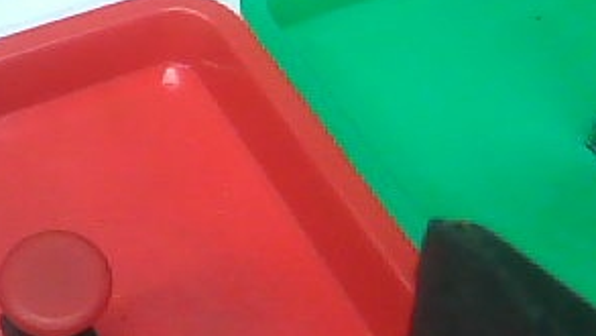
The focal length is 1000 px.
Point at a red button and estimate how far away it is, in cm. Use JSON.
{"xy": [53, 280], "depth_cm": 32.7}
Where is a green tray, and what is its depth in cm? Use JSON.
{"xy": [460, 39], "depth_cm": 52.6}
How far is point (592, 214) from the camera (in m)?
0.458
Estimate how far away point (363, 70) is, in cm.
50.6
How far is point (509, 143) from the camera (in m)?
0.481
